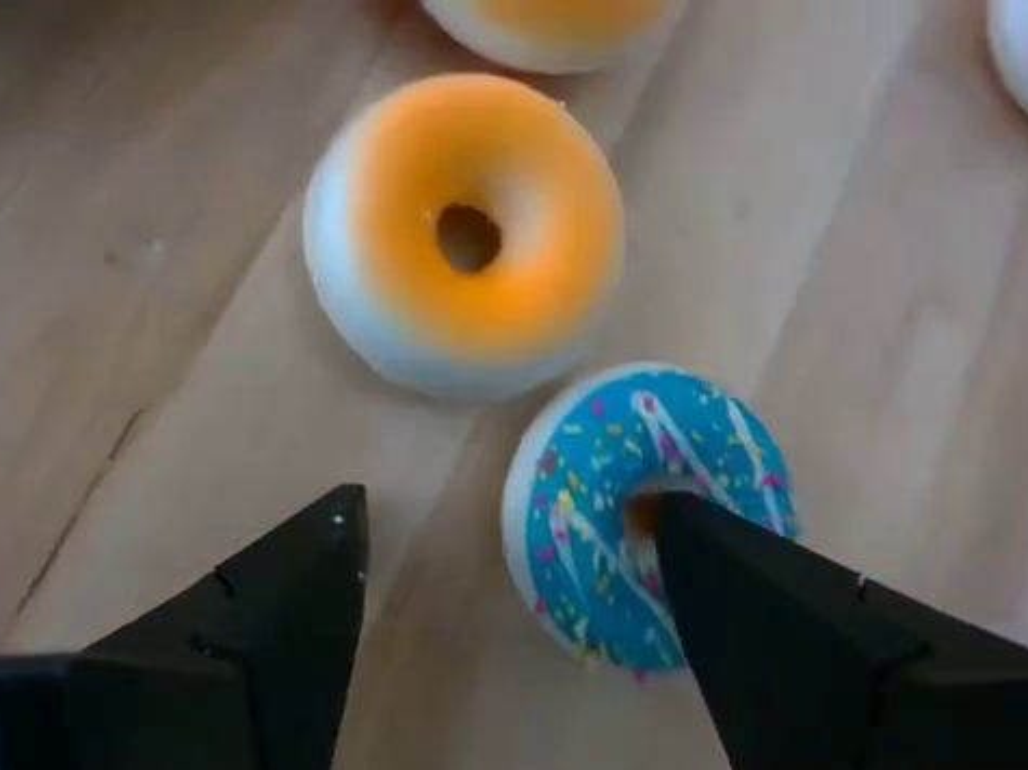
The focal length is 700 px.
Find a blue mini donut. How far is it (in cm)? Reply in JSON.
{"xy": [646, 431], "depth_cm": 10.5}
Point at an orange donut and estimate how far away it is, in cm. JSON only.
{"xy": [466, 141], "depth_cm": 9.7}
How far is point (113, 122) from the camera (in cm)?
10.3
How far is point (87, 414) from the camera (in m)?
0.100
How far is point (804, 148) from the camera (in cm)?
13.6
